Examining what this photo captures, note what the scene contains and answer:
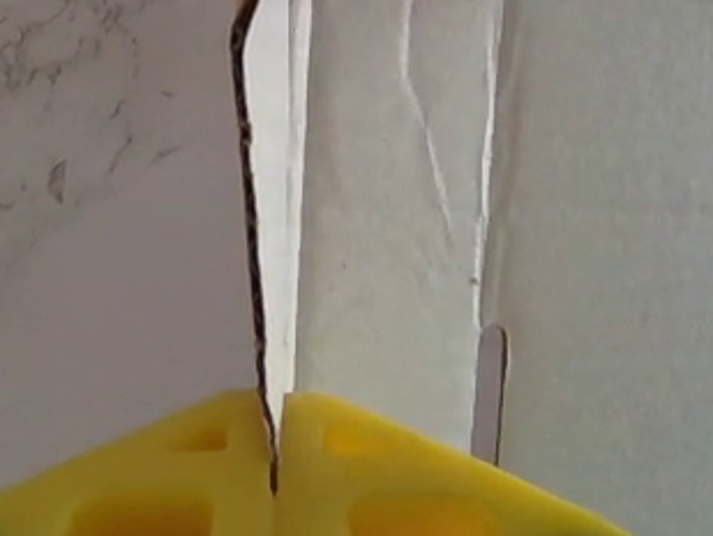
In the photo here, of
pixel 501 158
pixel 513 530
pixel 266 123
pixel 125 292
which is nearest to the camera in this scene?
pixel 513 530

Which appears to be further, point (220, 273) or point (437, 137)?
point (220, 273)

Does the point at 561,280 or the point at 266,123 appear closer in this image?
the point at 266,123

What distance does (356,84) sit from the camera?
108mm

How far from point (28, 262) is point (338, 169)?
0.489 feet

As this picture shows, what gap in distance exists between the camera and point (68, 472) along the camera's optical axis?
2.93 inches

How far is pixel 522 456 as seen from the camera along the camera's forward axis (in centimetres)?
13.1

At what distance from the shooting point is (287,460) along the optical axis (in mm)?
78

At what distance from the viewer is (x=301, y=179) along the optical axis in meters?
0.107

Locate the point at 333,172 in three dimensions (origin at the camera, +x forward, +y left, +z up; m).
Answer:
(0.109, 0.003, 0.012)

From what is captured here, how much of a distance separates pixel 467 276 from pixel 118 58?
193 mm

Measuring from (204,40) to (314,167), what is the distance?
0.667 ft

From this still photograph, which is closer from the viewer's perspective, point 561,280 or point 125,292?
point 561,280

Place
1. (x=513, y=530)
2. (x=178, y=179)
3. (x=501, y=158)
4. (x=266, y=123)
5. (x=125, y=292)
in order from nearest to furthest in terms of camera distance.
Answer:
1. (x=513, y=530)
2. (x=266, y=123)
3. (x=501, y=158)
4. (x=125, y=292)
5. (x=178, y=179)

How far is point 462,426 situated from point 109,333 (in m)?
0.128

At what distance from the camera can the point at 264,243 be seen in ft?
0.321

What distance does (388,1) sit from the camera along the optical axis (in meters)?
0.108

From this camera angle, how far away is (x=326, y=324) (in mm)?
112

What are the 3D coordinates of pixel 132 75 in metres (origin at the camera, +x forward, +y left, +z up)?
(0.277, 0.071, 0.061)

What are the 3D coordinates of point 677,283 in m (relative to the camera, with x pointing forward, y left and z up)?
(0.134, -0.045, -0.002)

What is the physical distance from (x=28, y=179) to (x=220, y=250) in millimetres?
58

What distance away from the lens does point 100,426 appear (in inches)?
8.50
